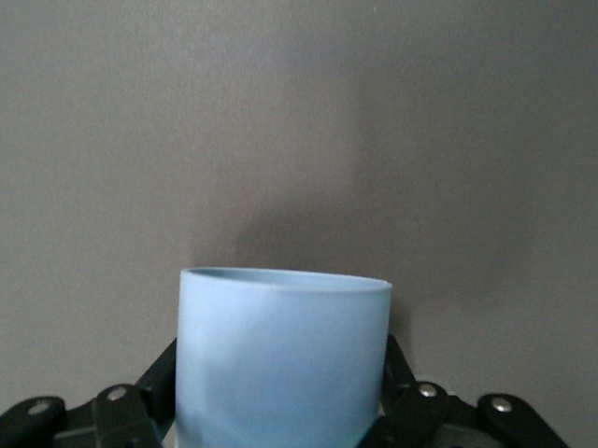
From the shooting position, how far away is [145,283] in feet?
0.575

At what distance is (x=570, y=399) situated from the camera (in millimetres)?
169

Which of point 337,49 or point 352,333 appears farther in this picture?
point 337,49

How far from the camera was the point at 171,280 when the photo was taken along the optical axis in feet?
0.573

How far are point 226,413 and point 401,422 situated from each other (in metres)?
0.053

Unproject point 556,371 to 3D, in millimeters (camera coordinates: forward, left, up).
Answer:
(169, -120, -69)

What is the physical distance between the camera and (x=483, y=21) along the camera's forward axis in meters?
0.173

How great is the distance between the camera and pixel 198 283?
119 mm

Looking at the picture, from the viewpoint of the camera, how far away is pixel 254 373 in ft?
0.360

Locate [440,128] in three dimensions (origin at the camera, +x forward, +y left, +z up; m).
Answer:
(0.173, -0.067, 0.047)

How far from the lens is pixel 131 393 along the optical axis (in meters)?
0.109

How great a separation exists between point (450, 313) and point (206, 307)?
0.116 m

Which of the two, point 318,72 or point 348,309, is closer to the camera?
point 348,309

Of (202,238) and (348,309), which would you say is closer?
(348,309)

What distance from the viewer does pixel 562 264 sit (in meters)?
0.169

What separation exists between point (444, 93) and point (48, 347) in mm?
230

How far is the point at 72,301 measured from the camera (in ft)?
0.580

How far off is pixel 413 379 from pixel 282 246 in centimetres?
8.3

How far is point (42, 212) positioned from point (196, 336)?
4.69 inches

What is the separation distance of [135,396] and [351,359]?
6.7 centimetres

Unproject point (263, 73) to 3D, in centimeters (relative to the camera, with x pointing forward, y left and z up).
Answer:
(17.6, 1.8, 7.4)
